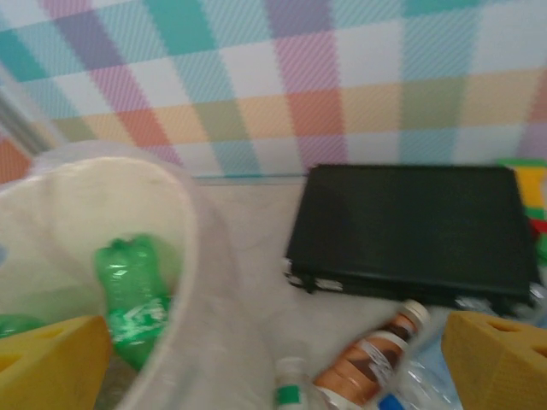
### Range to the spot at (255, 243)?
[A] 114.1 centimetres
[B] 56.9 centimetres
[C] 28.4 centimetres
B

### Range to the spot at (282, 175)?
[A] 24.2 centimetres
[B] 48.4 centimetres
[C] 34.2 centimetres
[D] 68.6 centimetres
D

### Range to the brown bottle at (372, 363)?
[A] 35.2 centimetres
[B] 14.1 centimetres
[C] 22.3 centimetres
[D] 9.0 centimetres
A

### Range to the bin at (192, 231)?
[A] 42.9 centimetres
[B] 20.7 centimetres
B

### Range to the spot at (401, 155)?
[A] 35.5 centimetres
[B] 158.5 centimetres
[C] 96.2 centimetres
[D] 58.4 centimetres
D

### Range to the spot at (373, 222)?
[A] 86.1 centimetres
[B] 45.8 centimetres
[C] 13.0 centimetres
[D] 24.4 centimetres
B

